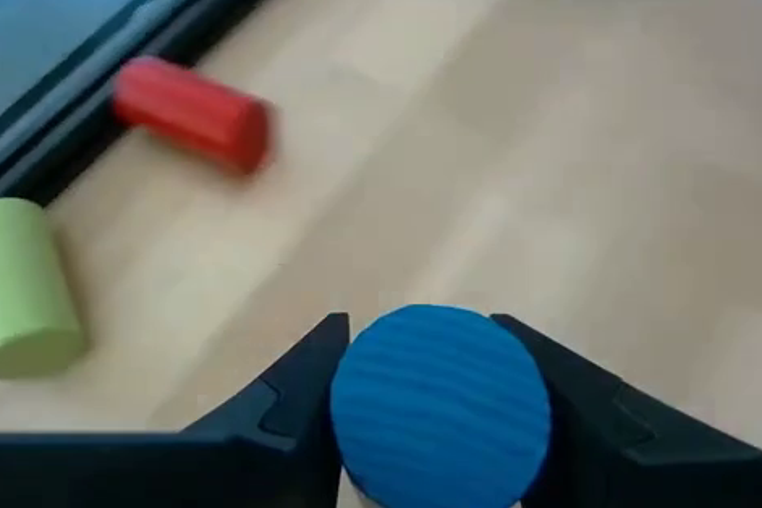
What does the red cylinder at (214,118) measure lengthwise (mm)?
It's 66 mm long.
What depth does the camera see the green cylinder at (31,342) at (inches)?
Somewhere near 6 in.
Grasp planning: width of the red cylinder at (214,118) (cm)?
Close to 3 cm.
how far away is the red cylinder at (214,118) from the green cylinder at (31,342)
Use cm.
Around 10 cm.
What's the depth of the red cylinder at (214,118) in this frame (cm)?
Estimated at 19 cm.
